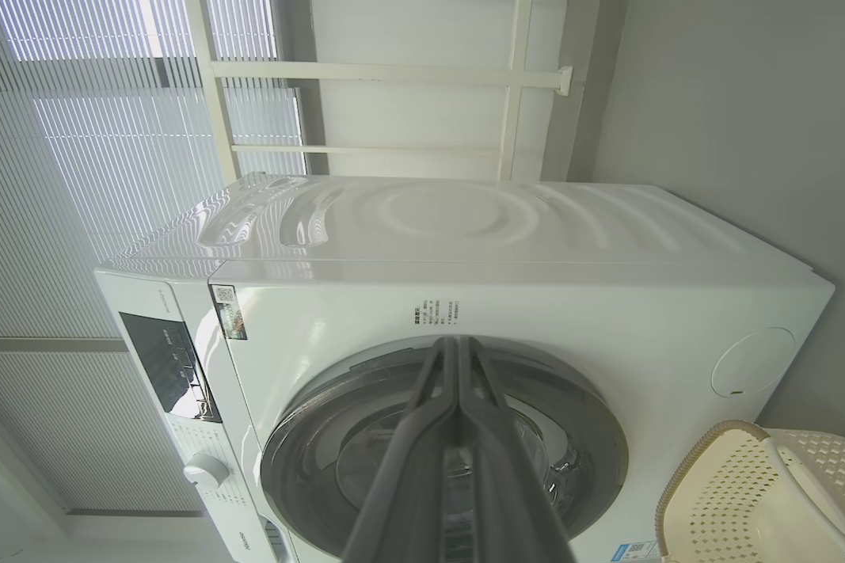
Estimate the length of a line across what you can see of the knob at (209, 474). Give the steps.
True size: about 5.3 cm
Edge pixels: (189, 461), (222, 483)
Size in pixels = sqrt((222 - 189)^2 + (483 - 461)^2) = 40 px
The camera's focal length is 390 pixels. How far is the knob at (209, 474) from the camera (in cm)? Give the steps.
Distance = focal length * true size / size in pixels = 390 * 5.3 / 40 = 51.7 cm
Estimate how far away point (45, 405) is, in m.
1.499
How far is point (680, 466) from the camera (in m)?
0.491
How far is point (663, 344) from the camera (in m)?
0.431
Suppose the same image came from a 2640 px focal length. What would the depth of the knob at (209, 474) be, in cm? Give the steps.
Distance = focal length * true size / size in pixels = 2640 * 5.3 / 40 = 349.8 cm
